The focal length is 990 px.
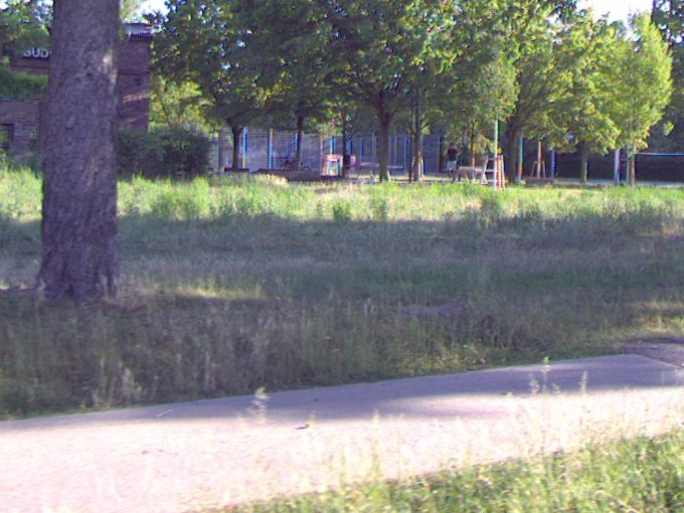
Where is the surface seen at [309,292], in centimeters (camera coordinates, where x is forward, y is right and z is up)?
(806, -27, -27)

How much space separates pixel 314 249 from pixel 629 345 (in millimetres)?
5020

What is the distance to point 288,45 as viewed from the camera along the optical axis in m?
37.3

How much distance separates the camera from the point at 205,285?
787cm

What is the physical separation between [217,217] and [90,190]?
27.8ft

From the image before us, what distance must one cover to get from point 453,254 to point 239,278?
3811mm

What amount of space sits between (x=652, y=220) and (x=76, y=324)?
12.8 m

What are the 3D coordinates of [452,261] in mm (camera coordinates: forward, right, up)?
(10930, 1194, -33)

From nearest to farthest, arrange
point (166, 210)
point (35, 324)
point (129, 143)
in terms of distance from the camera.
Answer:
point (35, 324) < point (166, 210) < point (129, 143)

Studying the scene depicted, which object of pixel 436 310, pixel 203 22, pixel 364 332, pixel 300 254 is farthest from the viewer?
pixel 203 22

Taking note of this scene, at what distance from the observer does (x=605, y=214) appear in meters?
17.3

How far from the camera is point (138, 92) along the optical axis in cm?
4692

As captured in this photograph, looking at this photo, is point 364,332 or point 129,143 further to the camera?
point 129,143

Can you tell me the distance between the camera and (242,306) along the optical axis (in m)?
7.43

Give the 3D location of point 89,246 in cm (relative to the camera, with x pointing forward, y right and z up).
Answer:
(748, -192, 8)

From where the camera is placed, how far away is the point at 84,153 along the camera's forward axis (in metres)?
7.39

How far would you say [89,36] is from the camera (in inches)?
285

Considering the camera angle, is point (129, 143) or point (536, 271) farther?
point (129, 143)

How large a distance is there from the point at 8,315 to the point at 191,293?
4.69ft

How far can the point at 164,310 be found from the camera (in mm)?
6997

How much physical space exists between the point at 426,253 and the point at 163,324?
17.5 ft

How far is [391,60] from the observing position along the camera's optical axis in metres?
34.5

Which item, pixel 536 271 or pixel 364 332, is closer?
pixel 364 332
